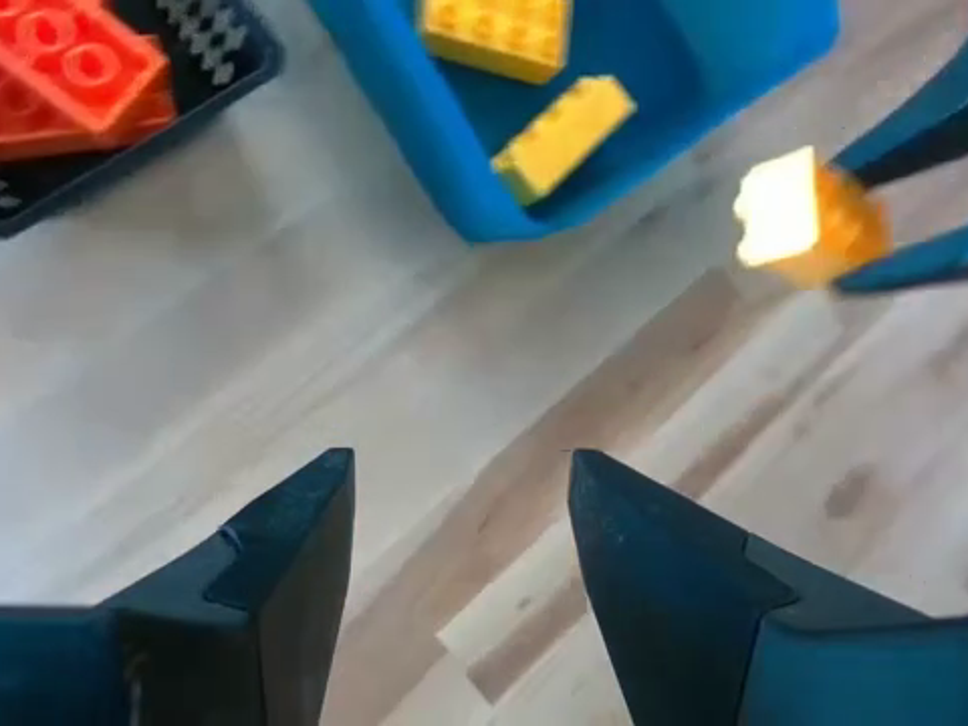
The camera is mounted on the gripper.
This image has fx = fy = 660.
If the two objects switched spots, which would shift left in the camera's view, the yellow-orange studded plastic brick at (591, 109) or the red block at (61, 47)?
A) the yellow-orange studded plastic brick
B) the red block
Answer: A
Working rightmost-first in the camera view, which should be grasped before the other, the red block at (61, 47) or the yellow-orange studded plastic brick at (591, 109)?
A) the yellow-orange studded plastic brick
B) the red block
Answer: A
